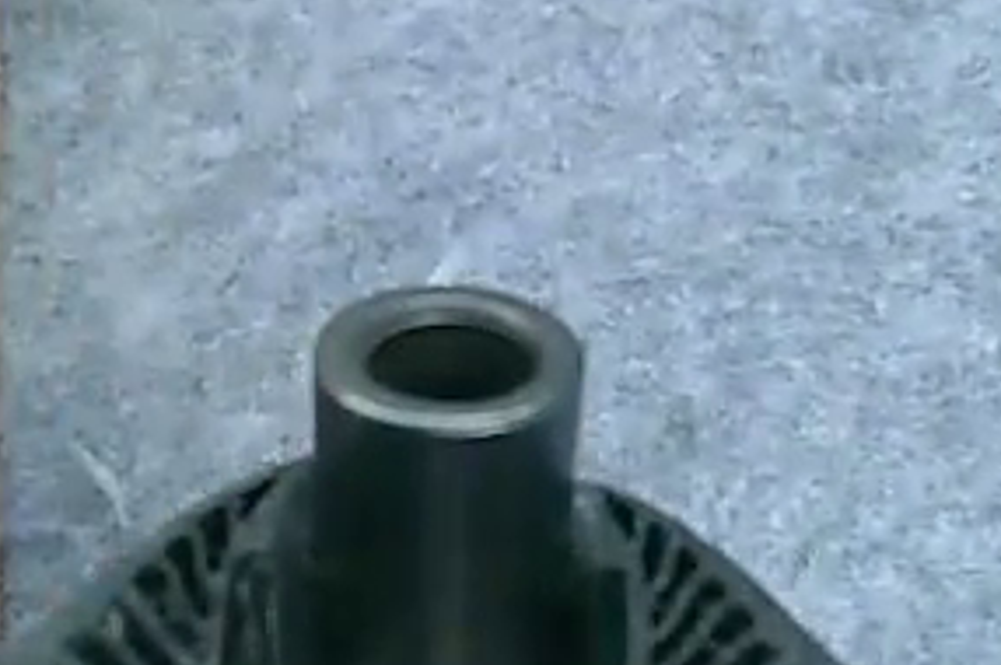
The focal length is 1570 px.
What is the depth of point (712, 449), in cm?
21.1
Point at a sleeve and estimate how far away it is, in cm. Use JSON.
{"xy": [442, 491], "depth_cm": 10.6}
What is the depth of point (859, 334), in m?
0.215
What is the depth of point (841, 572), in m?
0.204
